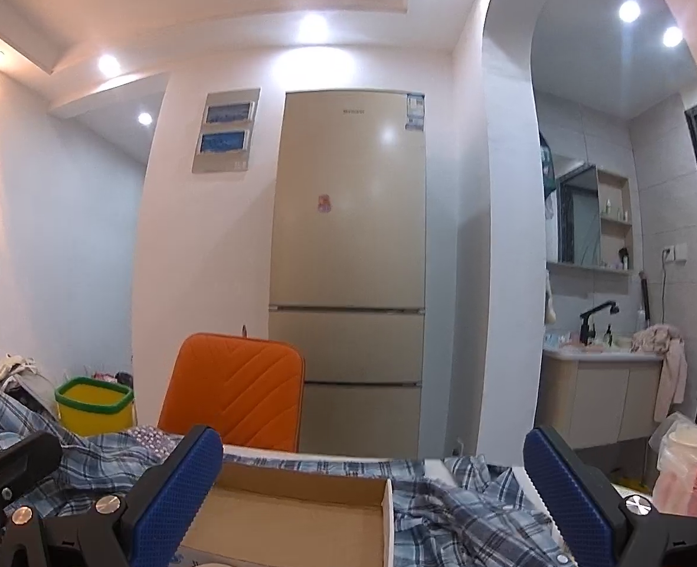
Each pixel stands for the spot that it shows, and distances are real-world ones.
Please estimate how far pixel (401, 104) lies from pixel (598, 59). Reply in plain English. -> The distance is about 1.26 meters.
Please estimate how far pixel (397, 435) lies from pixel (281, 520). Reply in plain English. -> The distance is about 0.89 meters.
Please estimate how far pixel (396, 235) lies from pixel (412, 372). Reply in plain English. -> The distance is about 0.47 meters.
